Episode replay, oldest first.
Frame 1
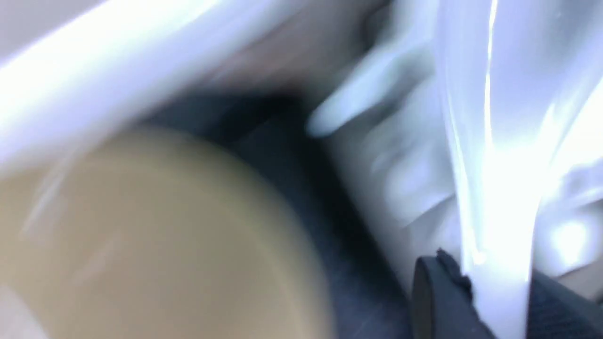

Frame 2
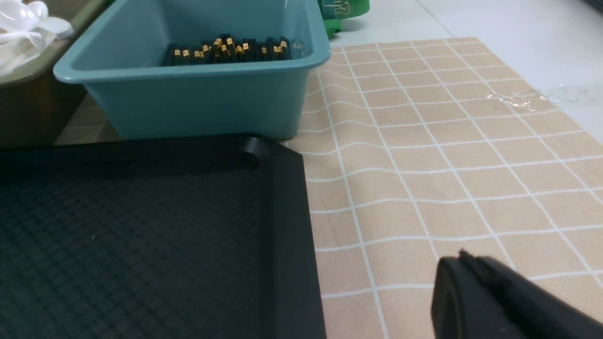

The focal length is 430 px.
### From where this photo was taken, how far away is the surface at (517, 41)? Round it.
roughly 58 cm

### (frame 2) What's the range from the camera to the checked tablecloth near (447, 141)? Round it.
roughly 40 cm

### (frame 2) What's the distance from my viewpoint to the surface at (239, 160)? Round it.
roughly 38 cm

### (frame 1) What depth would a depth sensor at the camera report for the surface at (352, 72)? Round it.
roughly 27 cm

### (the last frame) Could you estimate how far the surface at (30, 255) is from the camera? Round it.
roughly 30 cm

